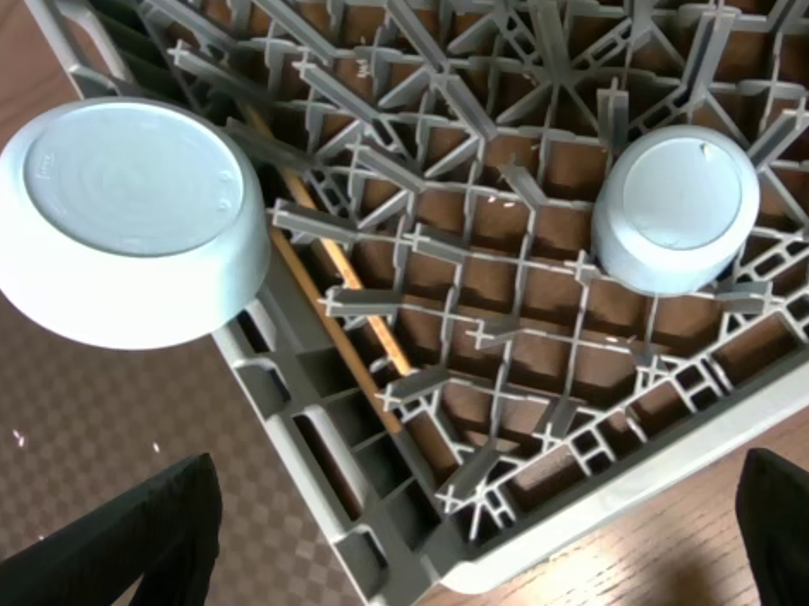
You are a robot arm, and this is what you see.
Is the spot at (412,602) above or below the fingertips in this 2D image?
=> The spot at (412,602) appears below the fingertips in the 2D image.
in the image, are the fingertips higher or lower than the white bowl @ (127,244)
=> In the image, the fingertips appear lower than the white bowl @ (127,244).
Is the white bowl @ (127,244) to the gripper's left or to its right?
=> That's left.
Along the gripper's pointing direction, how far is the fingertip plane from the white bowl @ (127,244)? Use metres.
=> Still 0.138 meters.
